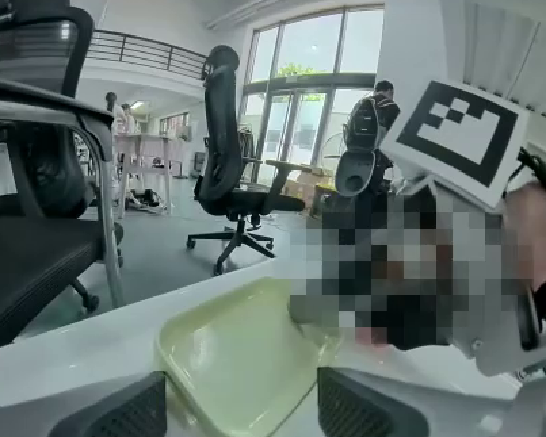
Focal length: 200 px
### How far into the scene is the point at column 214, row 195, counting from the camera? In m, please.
Roughly 0.970 meters.

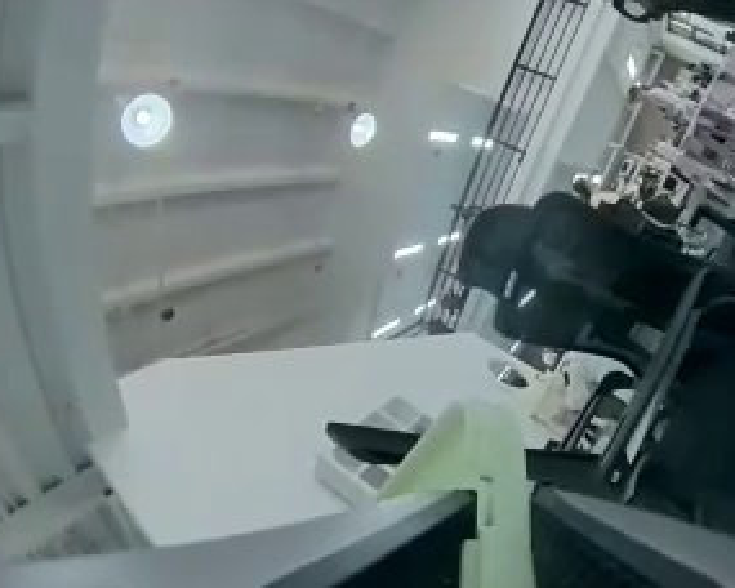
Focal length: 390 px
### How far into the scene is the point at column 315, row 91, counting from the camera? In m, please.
Roughly 5.740 meters.

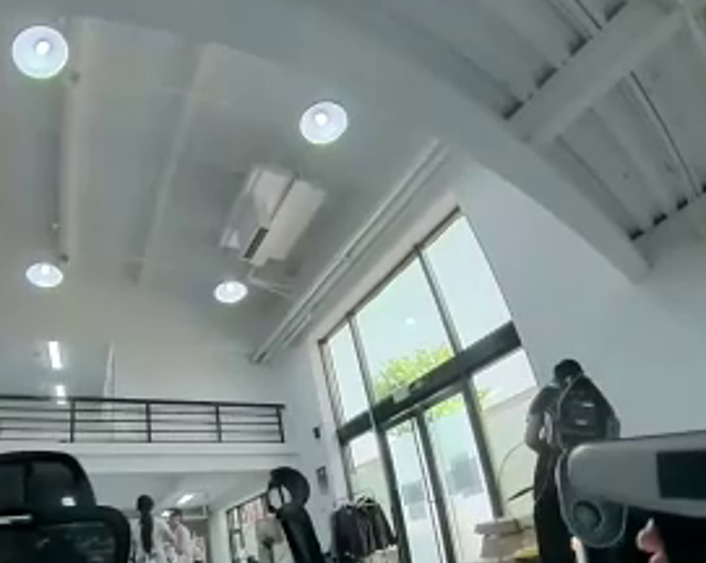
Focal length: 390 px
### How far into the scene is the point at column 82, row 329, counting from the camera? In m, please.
Roughly 5.289 meters.

